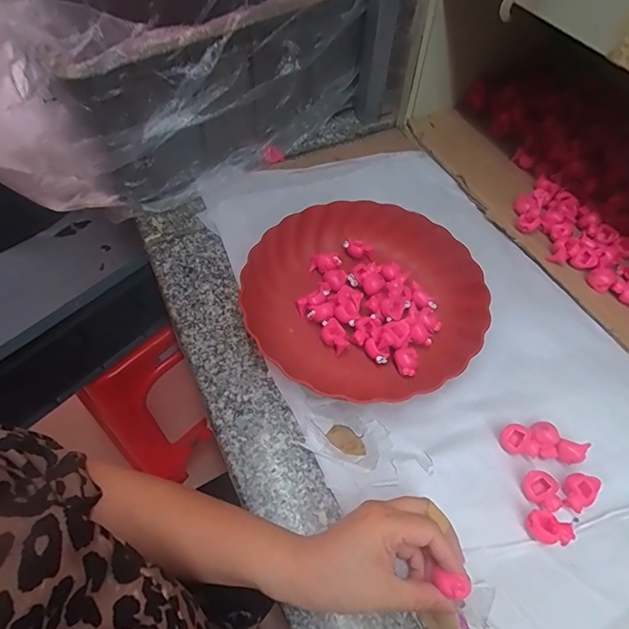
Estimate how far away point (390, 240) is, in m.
0.427
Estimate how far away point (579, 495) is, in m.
0.345
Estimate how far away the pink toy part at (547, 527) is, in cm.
33.9
